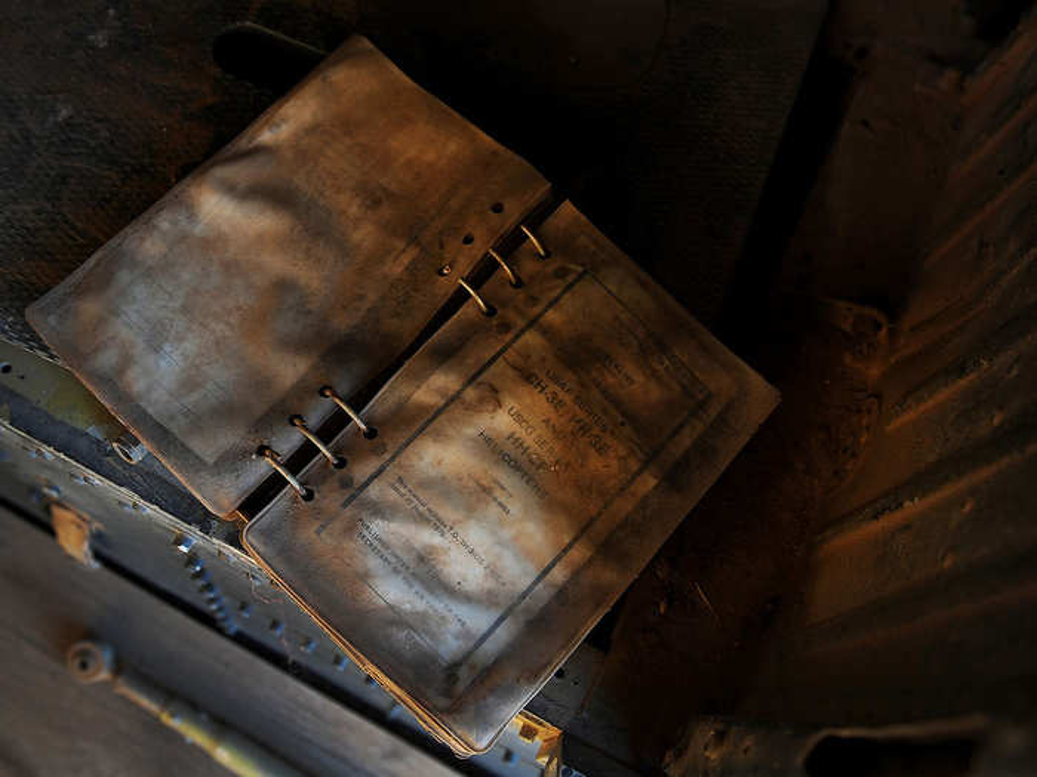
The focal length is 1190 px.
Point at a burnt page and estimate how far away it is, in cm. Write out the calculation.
Position in the image: (511, 481)
Edge pixels: (360, 659), (671, 304)
Apparent span = √((671 − 360)² + (659 − 304)²) = 472 px
Real span ≈ 20.5 cm
Depth = focal length × real span / apparent span = 1190 × 20.5 / 472 = 51.7 cm
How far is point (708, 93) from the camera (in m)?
0.674
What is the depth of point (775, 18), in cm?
68.9
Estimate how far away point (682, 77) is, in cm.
67.7
